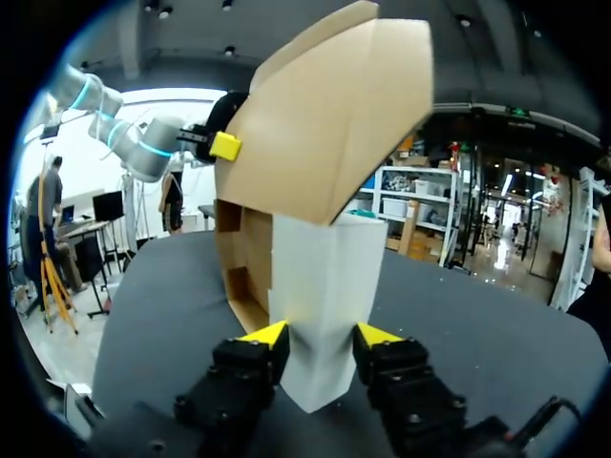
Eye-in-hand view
Input: Who's closer to the camera, point column 192, row 305 or the white panel at pixel column 325, row 277?
Output: The white panel at pixel column 325, row 277.
Input: If you measured from the camera, how much farther would point column 377, row 197 be than the brown box at pixel column 325, row 124?
Output: 272.3 centimetres.
Input: Compute the depth of point column 282, row 170 in camera coordinates.
Output: 10.9 centimetres.
